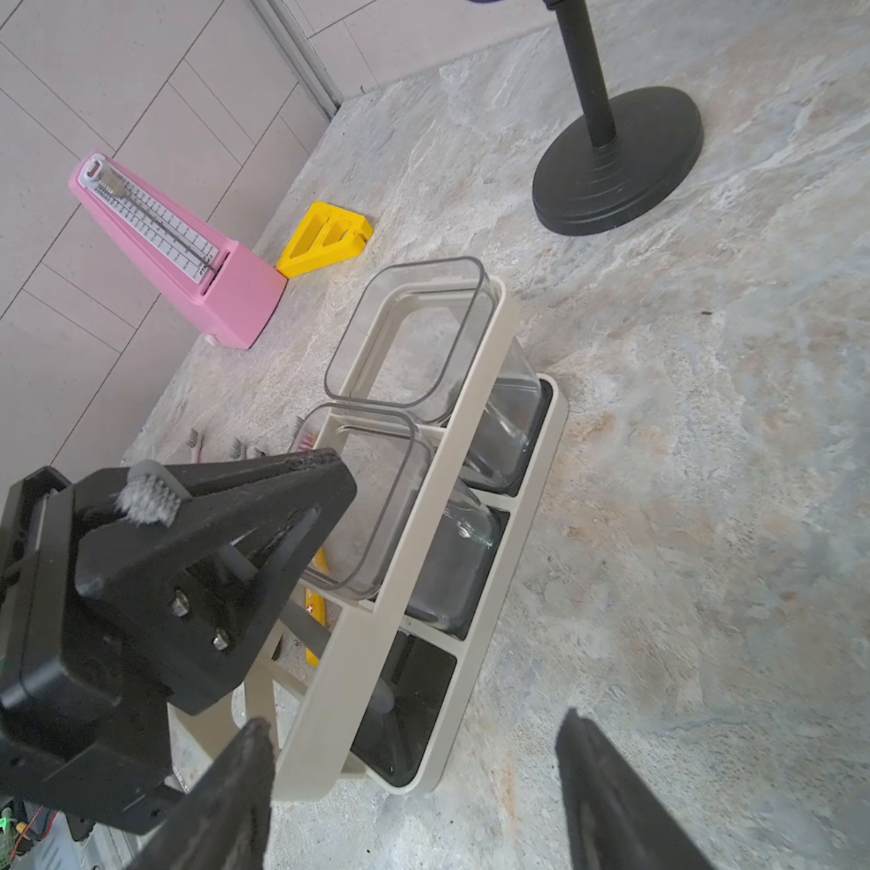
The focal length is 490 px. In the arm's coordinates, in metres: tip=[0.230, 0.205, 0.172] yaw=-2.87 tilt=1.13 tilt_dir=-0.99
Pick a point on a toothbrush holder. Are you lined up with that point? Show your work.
Toothbrush holder: at (337, 678)
Going straight down, the gripper lands at: (619, 778)
Offset right in the image: about -0.072 m
Offset up in the image: about 0.026 m
Image right, in the arm's axes = (cos(yaw), sin(yaw)) = (cos(-2.87), sin(-2.87)) = (-0.963, -0.268)
Image up, in the arm's axes = (-sin(yaw), cos(yaw)) = (0.268, -0.963)
Move = offset right * image right + offset up * image up = -0.072 * (-0.963, -0.268) + 0.026 * (0.268, -0.963) = (0.076, -0.006) m
New position = tip + move = (0.230, 0.205) + (0.076, -0.006) = (0.306, 0.199) m
Length of the move = sqrt(0.076^2 + (-0.006)^2) = 0.076 m
Lined up (within 0.02 m)? 0.076 >= 0.02, so no
